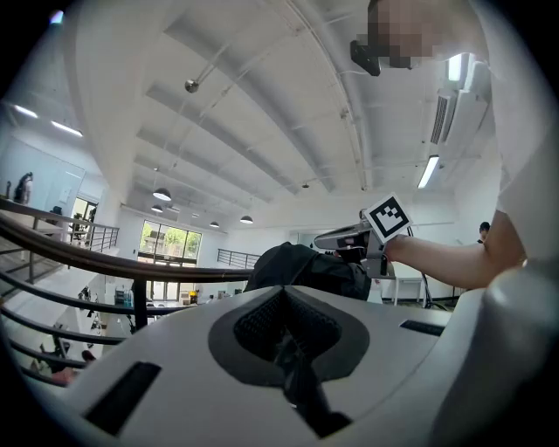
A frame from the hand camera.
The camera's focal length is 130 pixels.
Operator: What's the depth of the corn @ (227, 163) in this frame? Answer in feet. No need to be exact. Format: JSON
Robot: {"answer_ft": null}
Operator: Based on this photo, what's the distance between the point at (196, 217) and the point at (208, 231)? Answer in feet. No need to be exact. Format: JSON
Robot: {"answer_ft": 3}
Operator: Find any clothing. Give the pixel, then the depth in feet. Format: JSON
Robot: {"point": [297, 267], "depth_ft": 1}
